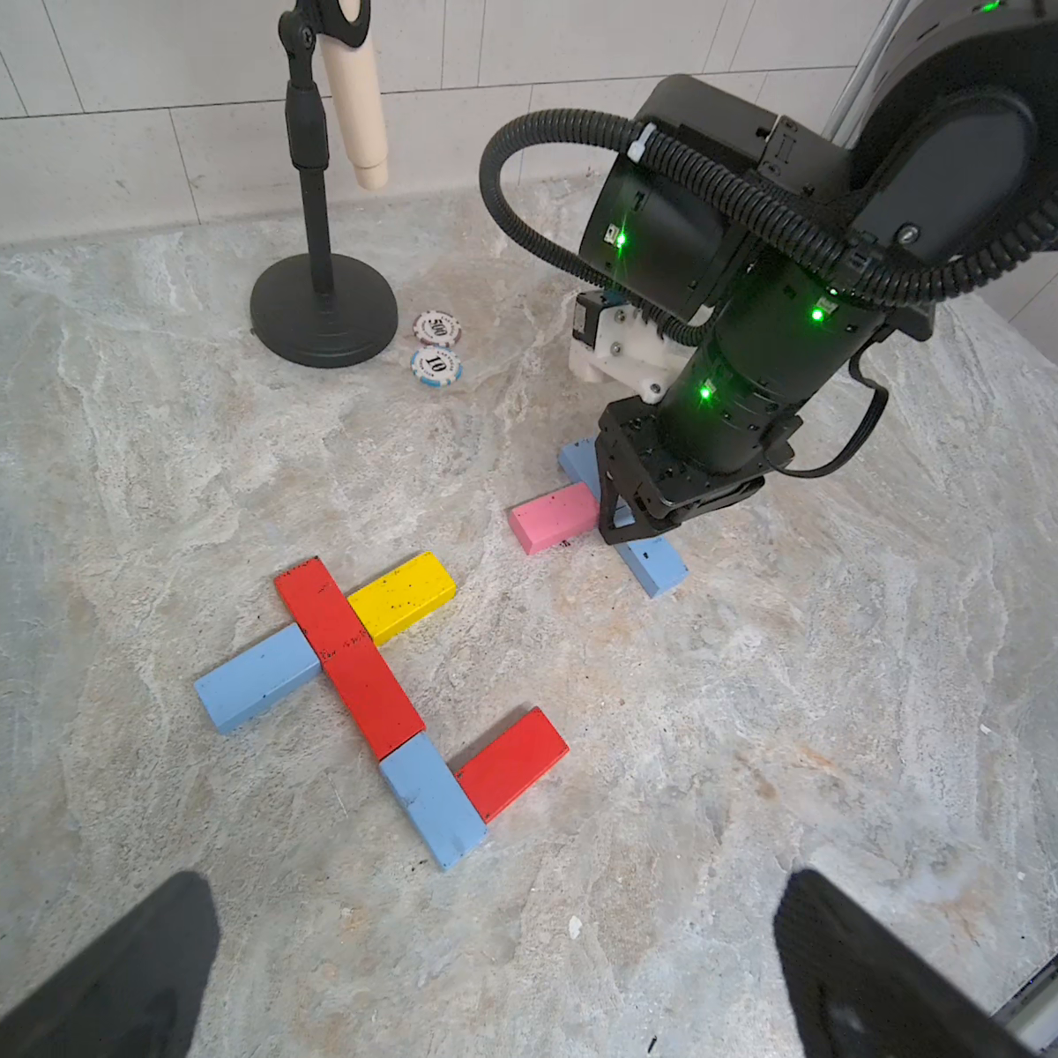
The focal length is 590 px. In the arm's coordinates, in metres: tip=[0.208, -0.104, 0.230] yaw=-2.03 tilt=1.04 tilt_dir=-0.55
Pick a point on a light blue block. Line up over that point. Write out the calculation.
Light blue block: at (413, 769)
Spot straight below the gripper: (427, 932)
Gap right in the picture ≈ -0.013 m
Gap up in the picture ≈ 0.068 m
Picture right, in the arm's axes = (cos(yaw), sin(yaw)) = (cos(-2.03), sin(-2.03)) = (-0.443, -0.896)
Picture up, in the arm's axes = (-sin(yaw), cos(yaw)) = (0.896, -0.443)
Move = gap right * picture right + gap up * picture up = -0.013 * (-0.443, -0.896) + 0.068 * (0.896, -0.443) = (0.067, -0.018) m
New position = tip + move = (0.208, -0.104) + (0.067, -0.018) = (0.275, -0.122) m
Length of the move = sqrt(0.067^2 + (-0.018)^2) = 0.069 m
Already lined up (within 0.02 m)? 0.069 >= 0.02, so no
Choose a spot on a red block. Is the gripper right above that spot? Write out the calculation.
Red block: at (355, 666)
Spot straight below the gripper: (427, 932)
Gap right in the picture ≈ -0.049 m
Gap up in the picture ≈ 0.120 m
Picture right, in the arm's axes = (cos(yaw), sin(yaw)) = (cos(-2.03), sin(-2.03)) = (-0.443, -0.896)
Picture up, in the arm's axes = (-sin(yaw), cos(yaw)) = (0.896, -0.443)
Move = gap right * picture right + gap up * picture up = -0.049 * (-0.443, -0.896) + 0.120 * (0.896, -0.443) = (0.129, -0.009) m
New position = tip + move = (0.208, -0.104) + (0.129, -0.009) = (0.337, -0.113) m
Length of the move = sqrt(0.129^2 + (-0.009)^2) = 0.129 m
Lined up (within 0.02 m)? 0.129 >= 0.02, so no
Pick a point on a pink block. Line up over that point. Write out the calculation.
Pink block: at (561, 516)
Spot straight below the gripper: (427, 932)
Gap right in the picture ≈ 0.074 m
Gap up in the picture ≈ 0.227 m
Picture right, in the arm's axes = (cos(yaw), sin(yaw)) = (cos(-2.03), sin(-2.03)) = (-0.443, -0.896)
Picture up, in the arm's axes = (-sin(yaw), cos(yaw)) = (0.896, -0.443)
Move = gap right * picture right + gap up * picture up = 0.074 * (-0.443, -0.896) + 0.227 * (0.896, -0.443) = (0.171, -0.167) m
New position = tip + move = (0.208, -0.104) + (0.171, -0.167) = (0.379, -0.271) m
Length of the move = sqrt(0.171^2 + (-0.167)^2) = 0.239 m
Already lined up (within 0.02 m)? 0.239 >= 0.02, so no
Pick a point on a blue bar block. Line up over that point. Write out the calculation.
Blue bar block: at (655, 563)
Spot straight below the gripper: (427, 932)
Gap right in the picture ≈ 0.139 m
Gap up in the picture ≈ 0.200 m
Picture right, in the arm's axes = (cos(yaw), sin(yaw)) = (cos(-2.03), sin(-2.03)) = (-0.443, -0.896)
Picture up, in the arm's axes = (-sin(yaw), cos(yaw)) = (0.896, -0.443)
Move = gap right * picture right + gap up * picture up = 0.139 * (-0.443, -0.896) + 0.200 * (0.896, -0.443) = (0.118, -0.213) m
New position = tip + move = (0.208, -0.104) + (0.118, -0.213) = (0.326, -0.317) m
Length of the move = sqrt(0.118^2 + (-0.213)^2) = 0.244 m
Already lined up (within 0.02 m)? 0.244 >= 0.02, so no
